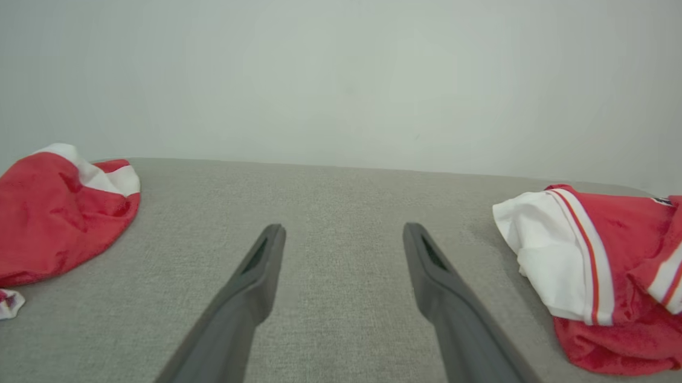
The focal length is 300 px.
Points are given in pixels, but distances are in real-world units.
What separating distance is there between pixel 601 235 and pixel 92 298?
1.290 ft

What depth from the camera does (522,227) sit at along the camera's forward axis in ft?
0.90

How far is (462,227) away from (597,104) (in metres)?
0.63

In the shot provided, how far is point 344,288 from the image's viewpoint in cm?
23.6

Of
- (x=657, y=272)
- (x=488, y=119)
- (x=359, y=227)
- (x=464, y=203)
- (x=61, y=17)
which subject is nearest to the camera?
(x=657, y=272)

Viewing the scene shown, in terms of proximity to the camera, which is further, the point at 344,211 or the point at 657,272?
the point at 344,211

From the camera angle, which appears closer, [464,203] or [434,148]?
[464,203]

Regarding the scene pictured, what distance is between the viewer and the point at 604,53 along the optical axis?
0.62m

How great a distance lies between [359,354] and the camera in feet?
0.64

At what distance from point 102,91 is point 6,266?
0.48 m

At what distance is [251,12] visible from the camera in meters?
0.51

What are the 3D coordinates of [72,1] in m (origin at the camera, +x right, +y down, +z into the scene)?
(-0.455, -0.323, 0.471)

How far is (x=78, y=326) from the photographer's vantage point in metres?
0.19

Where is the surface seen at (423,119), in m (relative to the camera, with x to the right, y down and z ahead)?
(0.175, -0.155, 0.647)

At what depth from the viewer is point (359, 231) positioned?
0.976ft

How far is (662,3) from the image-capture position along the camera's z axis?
58.5 centimetres

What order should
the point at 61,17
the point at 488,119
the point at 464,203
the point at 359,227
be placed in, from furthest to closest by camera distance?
1. the point at 488,119
2. the point at 61,17
3. the point at 464,203
4. the point at 359,227

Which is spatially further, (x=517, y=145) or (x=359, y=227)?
(x=517, y=145)

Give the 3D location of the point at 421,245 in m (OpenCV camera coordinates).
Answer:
(0.024, 0.016, 0.091)

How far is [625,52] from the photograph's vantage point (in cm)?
63.0

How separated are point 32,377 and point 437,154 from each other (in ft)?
2.27

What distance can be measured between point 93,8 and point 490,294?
2.335ft

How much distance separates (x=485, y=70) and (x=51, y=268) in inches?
28.19
